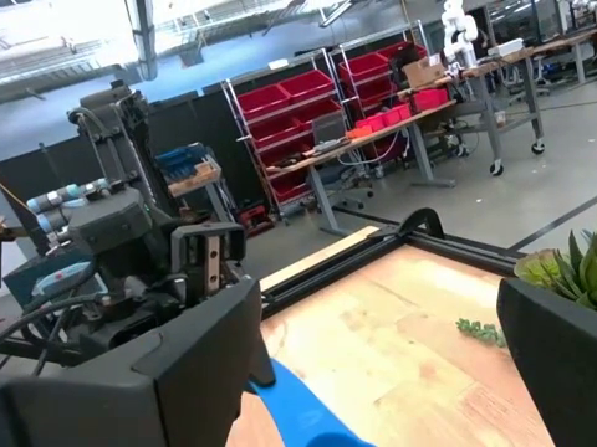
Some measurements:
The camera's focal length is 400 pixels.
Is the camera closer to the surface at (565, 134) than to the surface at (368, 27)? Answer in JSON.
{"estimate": true}
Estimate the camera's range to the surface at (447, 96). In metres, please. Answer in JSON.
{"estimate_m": 3.41}
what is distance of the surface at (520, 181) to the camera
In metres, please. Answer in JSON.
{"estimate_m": 2.91}
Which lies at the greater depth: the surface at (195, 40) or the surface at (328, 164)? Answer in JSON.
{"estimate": "surface at (195, 40)"}
